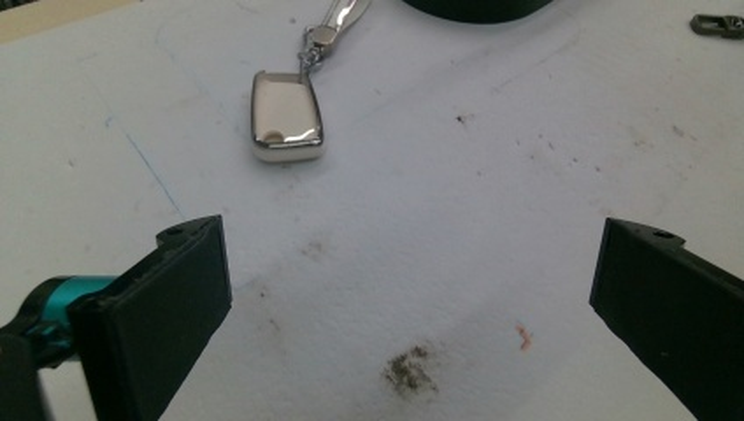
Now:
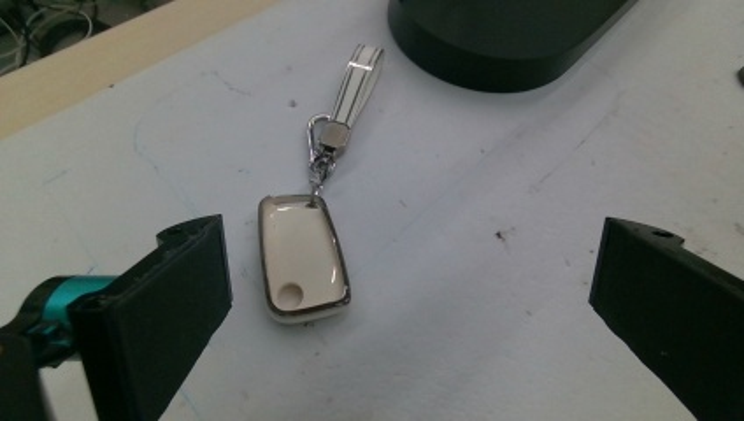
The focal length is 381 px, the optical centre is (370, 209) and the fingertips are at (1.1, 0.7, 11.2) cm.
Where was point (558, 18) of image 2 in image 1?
out of view
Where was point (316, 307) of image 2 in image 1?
[294, 146]
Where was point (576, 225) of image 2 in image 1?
[530, 117]
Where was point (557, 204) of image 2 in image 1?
[514, 101]
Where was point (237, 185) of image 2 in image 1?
[238, 70]
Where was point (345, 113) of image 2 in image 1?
[335, 21]
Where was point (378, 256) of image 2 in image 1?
[352, 126]
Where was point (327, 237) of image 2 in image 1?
[309, 106]
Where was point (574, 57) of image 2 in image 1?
[543, 1]
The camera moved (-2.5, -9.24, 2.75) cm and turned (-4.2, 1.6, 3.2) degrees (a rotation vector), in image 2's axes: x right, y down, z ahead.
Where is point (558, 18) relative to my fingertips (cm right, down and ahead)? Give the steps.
Same point in image 1: out of view, so can't triangulate
Depth ≈ 26.0 cm
Right of the camera ≈ 13.0 cm
Down from the camera ≈ -13.2 cm
From the fingertips = (right, down, depth) - fingertips = (13.0, -13.2, 26.0) - (1.1, 0.7, 11.2) = (11.9, -13.9, 14.8) cm
Would closing now pinch that exact spot? no
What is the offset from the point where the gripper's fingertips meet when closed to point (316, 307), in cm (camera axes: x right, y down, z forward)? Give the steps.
Same point in image 1: (294, 146)
Lens distortion: small
Without the rotation = (294, 146) rotated by (4.2, -1.6, -3.2) degrees = (277, 121)
Parallax in y = 121 - 307 = -186 px
Pixels from centre = 121 - 209 = -88 px
Depth = (focal length * move down - pixels from centre * move ahead) / parallax = (381 * (-9.24) - (-88) * 2.75) / (-186) = (-3520.44 - (-242)) / (-186) = -3278.44 / (-186) = 17.6 cm
Right of the camera = (x - centre x) * depth / focal length = (316 - 370) * 17.6 / 381 = -2.5 cm
Down from the camera = (y - centre y) * depth / focal length = (307 - 209) * 17.6 / 381 = 4.5 cm
From the fingertips = (right, down, depth) - fingertips = (-2.5, 4.5, 17.6) - (1.1, 0.7, 11.2) = (-3.6, 3.8, 6.4) cm
Would closing now pinch that exact spot? no
